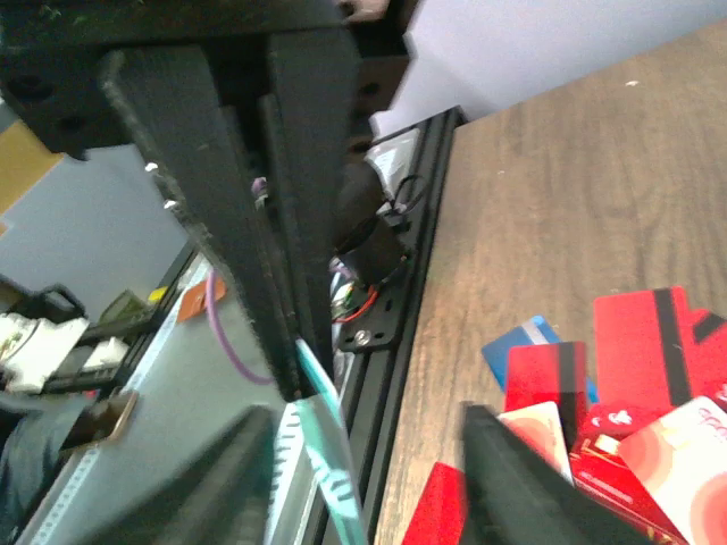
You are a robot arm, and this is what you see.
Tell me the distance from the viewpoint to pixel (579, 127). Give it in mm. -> ~452 millimeters
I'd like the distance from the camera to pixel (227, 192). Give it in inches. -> ~3.6 inches
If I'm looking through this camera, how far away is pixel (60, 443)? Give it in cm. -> ~66.3 centimeters
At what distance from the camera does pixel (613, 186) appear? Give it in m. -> ~0.378 meters
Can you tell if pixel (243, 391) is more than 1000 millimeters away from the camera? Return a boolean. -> false
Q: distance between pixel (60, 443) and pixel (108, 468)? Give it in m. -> ~0.169 meters
